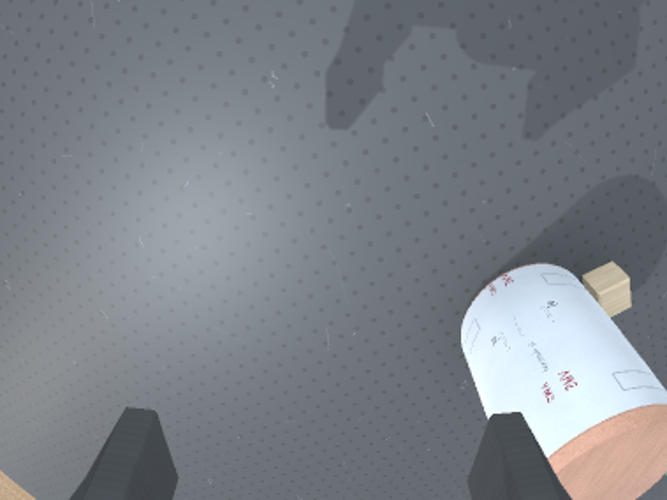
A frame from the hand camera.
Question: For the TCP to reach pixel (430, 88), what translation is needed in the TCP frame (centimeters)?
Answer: Travel 4.4 centimetres right, 6.7 centimetres up and 12.3 centimetres forward.

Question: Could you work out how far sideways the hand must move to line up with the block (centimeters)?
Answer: Should be 14.4 centimetres right.

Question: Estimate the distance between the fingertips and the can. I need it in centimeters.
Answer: Approximately 9.9 centimetres.

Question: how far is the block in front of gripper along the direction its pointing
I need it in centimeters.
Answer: The block: 10.6 centimetres.

